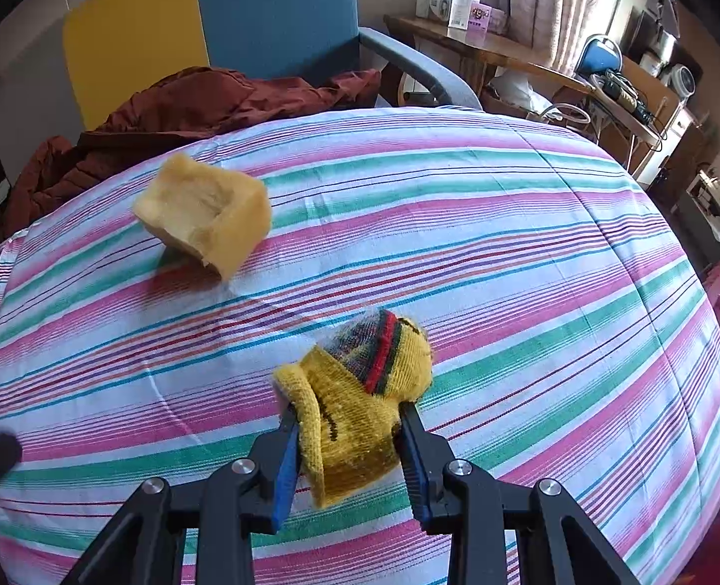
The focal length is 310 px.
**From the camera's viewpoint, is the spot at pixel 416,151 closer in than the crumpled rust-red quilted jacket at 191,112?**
Yep

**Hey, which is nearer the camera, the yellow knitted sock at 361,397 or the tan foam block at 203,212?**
The yellow knitted sock

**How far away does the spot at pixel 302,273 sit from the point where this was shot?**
7.2 inches

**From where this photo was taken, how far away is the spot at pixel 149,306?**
6.5 inches

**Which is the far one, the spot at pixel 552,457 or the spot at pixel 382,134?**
The spot at pixel 382,134

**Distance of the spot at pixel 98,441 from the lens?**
4.6 inches

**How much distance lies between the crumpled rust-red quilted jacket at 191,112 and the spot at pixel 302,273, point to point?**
12.6 inches

